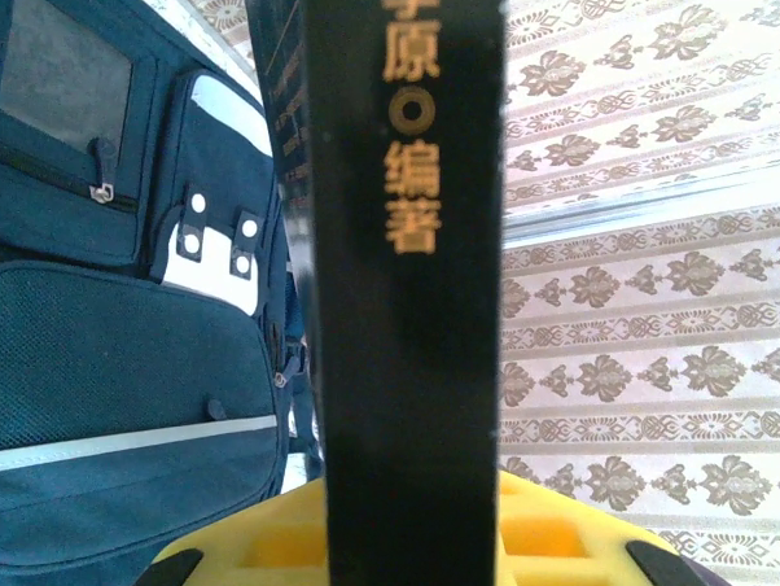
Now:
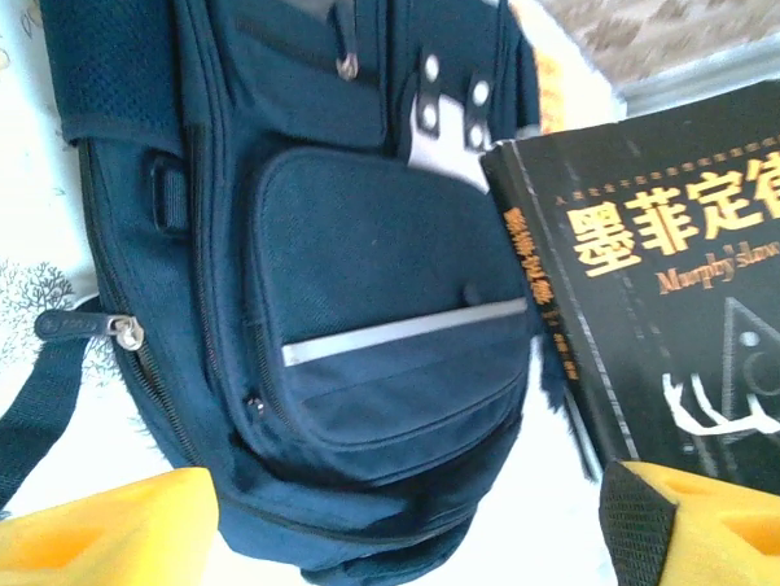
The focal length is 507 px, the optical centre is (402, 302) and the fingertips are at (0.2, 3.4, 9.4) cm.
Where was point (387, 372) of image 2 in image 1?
[97, 486]
